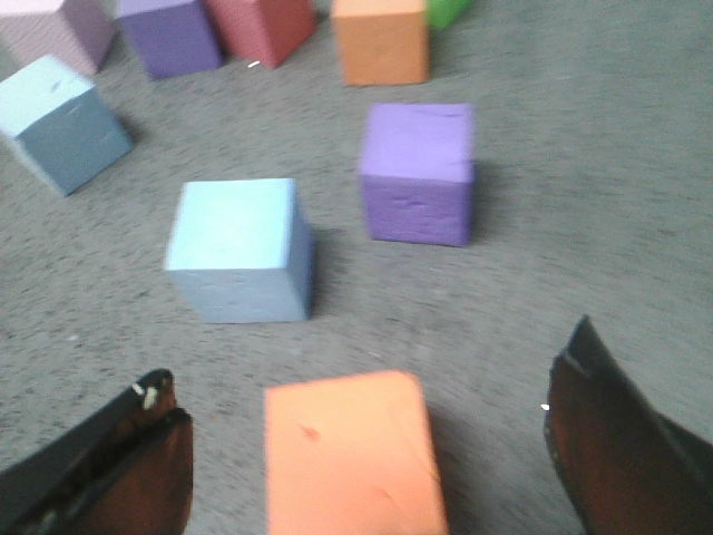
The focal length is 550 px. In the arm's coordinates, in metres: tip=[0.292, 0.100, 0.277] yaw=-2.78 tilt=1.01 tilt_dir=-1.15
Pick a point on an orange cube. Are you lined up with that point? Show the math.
Orange cube: at (352, 468)
Where the gripper would land if it went straight down: (399, 516)
Offset right in the picture ≈ -0.017 m
Offset up in the picture ≈ 0.017 m
Picture right, in the arm's axes = (cos(yaw), sin(yaw)) = (cos(-2.78), sin(-2.78)) = (-0.935, -0.354)
Picture up, in the arm's axes = (-sin(yaw), cos(yaw)) = (0.354, -0.935)
Move = offset right * picture right + offset up * picture up = -0.017 * (-0.935, -0.354) + 0.017 * (0.354, -0.935) = (0.022, -0.010) m
Target = tip + move = (0.292, 0.100) + (0.022, -0.010) = (0.314, 0.090) m
Distance to move = sqrt(0.022^2 + (-0.010)^2) = 0.024 m
Lined up (within 0.02 m)? 0.024 >= 0.02, so no
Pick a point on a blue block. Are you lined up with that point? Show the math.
Blue block: at (58, 125)
Where the gripper would land if it went straight down: (399, 516)
Offset right in the picture ≈ -0.208 m
Offset up in the picture ≈ 0.242 m
Picture right, in the arm's axes = (cos(yaw), sin(yaw)) = (cos(-2.78), sin(-2.78)) = (-0.935, -0.354)
Picture up, in the arm's axes = (-sin(yaw), cos(yaw)) = (0.354, -0.935)
Move = offset right * picture right + offset up * picture up = -0.208 * (-0.935, -0.354) + 0.242 * (0.354, -0.935) = (0.280, -0.153) m
Target = tip + move = (0.292, 0.100) + (0.280, -0.153) = (0.572, -0.053) m
Distance to move = sqrt(0.280^2 + (-0.153)^2) = 0.319 m
Lined up (within 0.02 m)? 0.319 >= 0.02, so no
